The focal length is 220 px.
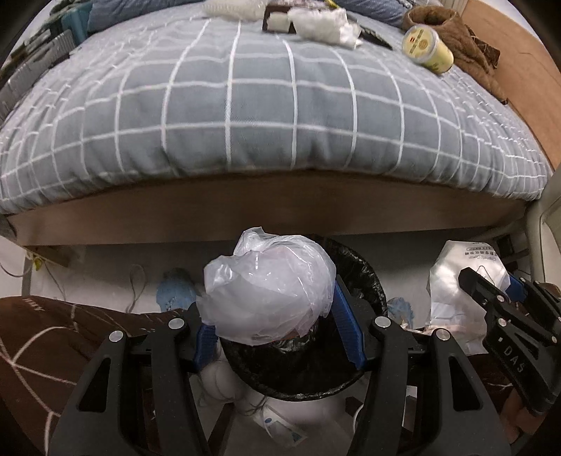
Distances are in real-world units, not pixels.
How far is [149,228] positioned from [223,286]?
268 mm

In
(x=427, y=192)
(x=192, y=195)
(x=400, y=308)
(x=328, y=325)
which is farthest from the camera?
(x=400, y=308)

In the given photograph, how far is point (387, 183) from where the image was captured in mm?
230

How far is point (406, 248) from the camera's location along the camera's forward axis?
0.642 m

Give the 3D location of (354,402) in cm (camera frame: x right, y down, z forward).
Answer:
(20.7, 46.8, 42.2)

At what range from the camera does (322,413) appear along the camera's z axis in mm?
437

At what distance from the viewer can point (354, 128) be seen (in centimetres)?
14.7

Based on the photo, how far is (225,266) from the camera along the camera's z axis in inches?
3.46

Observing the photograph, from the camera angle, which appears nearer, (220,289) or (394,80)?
(220,289)

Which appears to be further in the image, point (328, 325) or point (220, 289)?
point (328, 325)

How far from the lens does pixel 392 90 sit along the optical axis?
143mm

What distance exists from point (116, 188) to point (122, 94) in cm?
10.6

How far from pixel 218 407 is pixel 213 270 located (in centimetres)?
58.6

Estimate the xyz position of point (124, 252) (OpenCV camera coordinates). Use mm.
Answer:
(-496, 68, 567)

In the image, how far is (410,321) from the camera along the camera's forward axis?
0.525 metres

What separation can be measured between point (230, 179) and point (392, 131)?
157mm

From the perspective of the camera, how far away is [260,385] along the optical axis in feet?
0.866

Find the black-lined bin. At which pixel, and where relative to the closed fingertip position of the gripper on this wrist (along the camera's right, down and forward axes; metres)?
[365, 281], offset (0.152, 0.053, 0.221)

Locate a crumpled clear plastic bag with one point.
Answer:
(268, 293)
